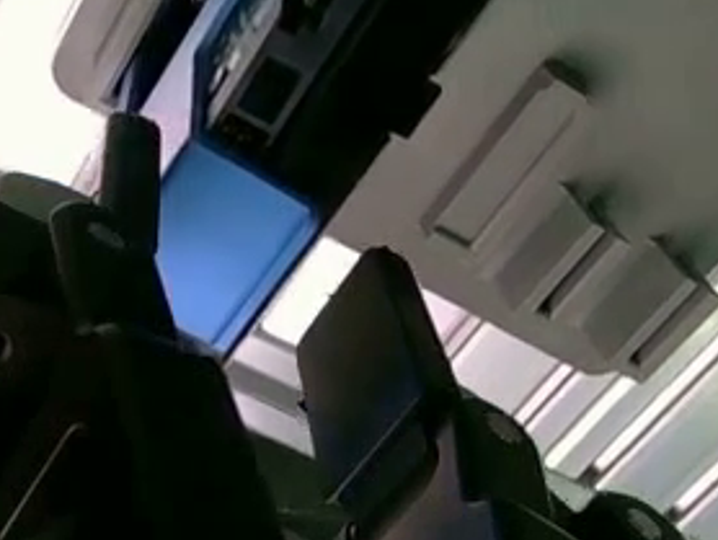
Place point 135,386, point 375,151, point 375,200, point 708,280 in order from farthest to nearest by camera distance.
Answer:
point 708,280 > point 375,200 > point 375,151 > point 135,386

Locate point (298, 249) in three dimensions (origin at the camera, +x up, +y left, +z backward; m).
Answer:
(0.003, 0.009, -0.143)

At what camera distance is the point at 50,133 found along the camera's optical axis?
29.4 centimetres

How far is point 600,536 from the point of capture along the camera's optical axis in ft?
0.40

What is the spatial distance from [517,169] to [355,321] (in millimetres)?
166

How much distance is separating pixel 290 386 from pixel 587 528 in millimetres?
234

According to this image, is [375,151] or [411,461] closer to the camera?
[411,461]

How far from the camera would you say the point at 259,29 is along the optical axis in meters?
0.14

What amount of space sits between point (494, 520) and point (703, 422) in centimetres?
30.1

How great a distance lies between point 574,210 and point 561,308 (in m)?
0.03

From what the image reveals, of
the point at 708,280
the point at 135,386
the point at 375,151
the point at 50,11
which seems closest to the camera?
the point at 135,386

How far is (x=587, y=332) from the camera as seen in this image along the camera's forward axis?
1.107 ft

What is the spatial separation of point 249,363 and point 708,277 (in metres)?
0.15

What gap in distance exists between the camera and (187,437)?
3.28 inches

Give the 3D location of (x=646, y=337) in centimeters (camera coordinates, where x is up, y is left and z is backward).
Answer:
(-2.0, -8.4, -32.3)

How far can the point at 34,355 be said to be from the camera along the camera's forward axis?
4.04 inches

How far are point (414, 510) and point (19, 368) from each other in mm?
46

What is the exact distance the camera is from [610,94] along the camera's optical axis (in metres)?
0.31

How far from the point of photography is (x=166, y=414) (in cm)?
8.5

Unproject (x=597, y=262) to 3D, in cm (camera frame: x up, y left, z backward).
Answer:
(0.2, -6.6, -30.6)

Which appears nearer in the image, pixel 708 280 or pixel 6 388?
pixel 6 388

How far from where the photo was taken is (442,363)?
134 millimetres

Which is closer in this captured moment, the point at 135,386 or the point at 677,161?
the point at 135,386
